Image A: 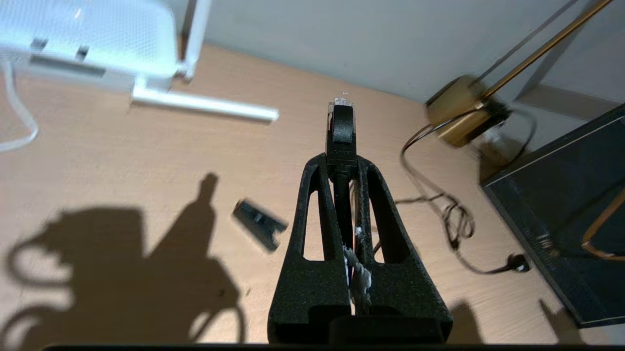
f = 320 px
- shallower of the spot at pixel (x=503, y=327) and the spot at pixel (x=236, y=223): the spot at pixel (x=236, y=223)
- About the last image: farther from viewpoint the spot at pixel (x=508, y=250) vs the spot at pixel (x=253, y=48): the spot at pixel (x=508, y=250)
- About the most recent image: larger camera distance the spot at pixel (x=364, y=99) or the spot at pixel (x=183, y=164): the spot at pixel (x=364, y=99)
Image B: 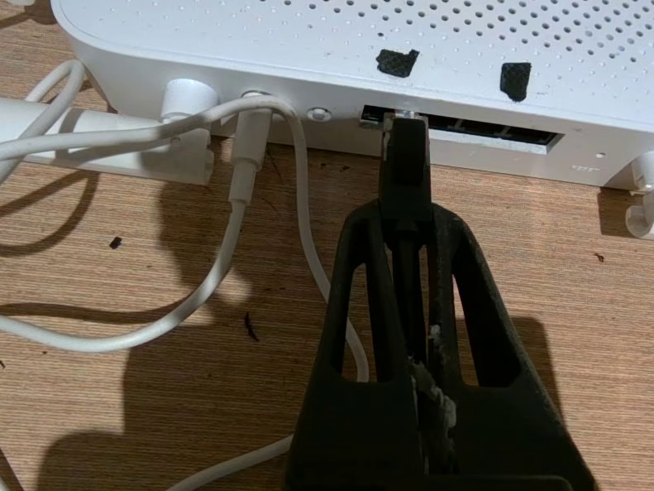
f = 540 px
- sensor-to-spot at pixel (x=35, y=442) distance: 13 centimetres
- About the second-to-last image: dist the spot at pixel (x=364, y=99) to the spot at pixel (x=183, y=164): 38 centimetres
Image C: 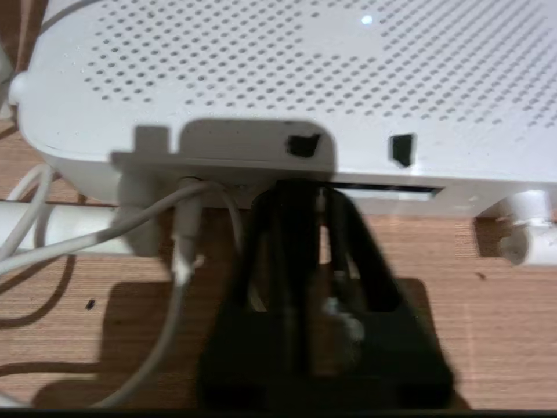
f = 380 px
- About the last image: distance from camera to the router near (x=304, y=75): 12 centimetres
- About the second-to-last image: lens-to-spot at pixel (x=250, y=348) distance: 14 centimetres
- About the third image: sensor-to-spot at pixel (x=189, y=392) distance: 12 centimetres
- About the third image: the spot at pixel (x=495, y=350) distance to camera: 13 centimetres
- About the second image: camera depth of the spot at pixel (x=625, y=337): 15 centimetres
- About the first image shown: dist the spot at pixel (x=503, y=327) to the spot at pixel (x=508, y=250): 17 centimetres
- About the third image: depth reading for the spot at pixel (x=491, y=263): 14 centimetres
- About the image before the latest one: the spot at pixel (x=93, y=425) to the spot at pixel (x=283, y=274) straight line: 6 centimetres
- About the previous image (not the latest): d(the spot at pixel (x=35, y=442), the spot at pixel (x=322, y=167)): 10 centimetres
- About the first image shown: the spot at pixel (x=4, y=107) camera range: 29 centimetres
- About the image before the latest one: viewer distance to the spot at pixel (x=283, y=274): 15 centimetres
